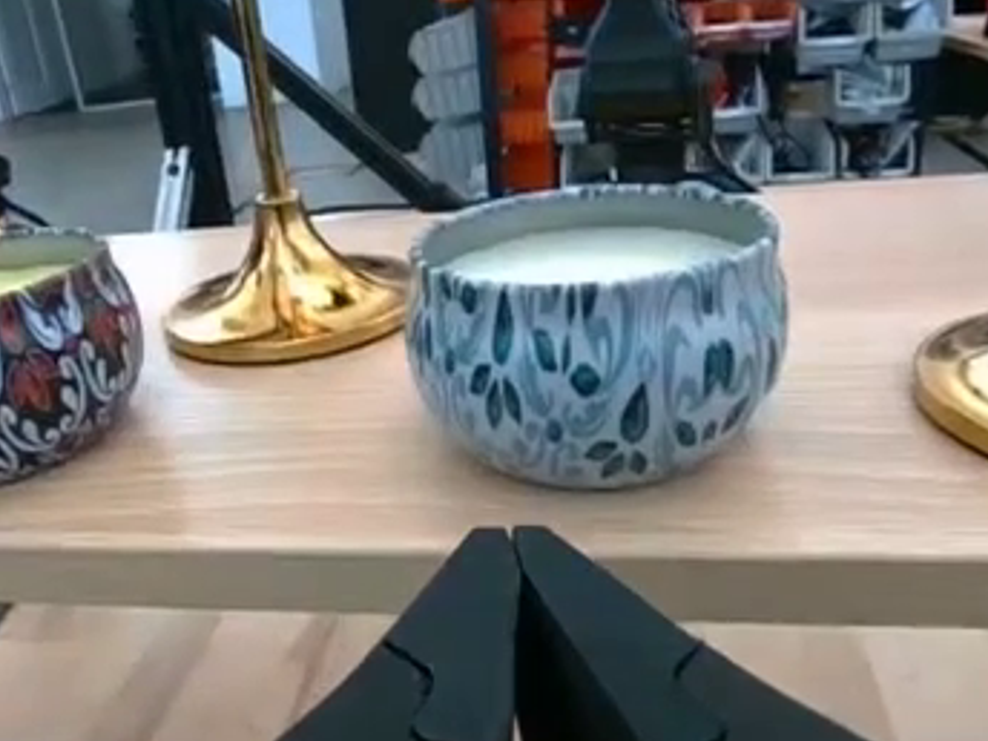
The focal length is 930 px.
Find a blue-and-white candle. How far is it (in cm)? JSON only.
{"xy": [598, 328], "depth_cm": 13.0}
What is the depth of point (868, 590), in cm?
13.2
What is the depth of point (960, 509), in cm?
13.4
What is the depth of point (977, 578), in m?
0.128
